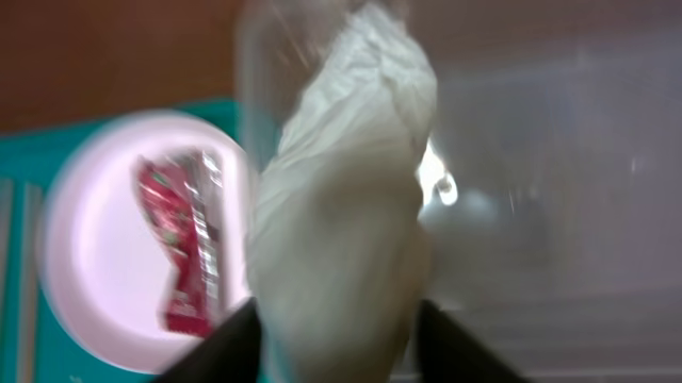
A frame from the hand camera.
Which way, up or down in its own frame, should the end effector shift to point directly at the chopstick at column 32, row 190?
down
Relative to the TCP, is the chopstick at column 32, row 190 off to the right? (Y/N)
N
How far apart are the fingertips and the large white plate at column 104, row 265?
~0.254 meters
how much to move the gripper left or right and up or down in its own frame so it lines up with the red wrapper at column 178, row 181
0.119 meters to the left, then 0.029 meters down
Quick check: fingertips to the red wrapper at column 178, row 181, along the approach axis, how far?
~0.162 meters
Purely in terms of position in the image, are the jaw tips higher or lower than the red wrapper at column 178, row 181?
lower
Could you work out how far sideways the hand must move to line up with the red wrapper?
0.119 meters to the left
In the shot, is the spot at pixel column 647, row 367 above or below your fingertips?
below
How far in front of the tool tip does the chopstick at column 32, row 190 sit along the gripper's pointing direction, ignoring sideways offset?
~0.193 meters
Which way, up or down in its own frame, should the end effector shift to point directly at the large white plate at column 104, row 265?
down
